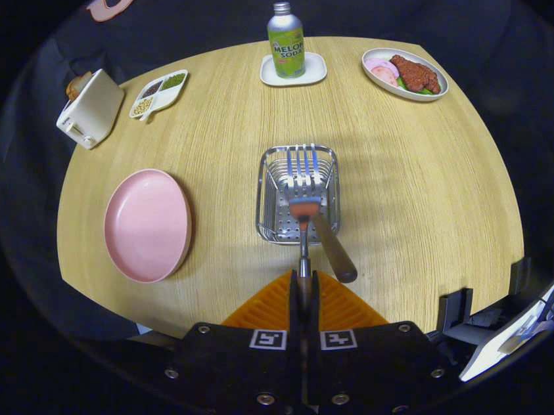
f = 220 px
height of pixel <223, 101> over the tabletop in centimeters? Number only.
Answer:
0.0
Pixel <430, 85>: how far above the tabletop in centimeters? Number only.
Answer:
1.9
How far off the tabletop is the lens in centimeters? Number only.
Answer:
27.7
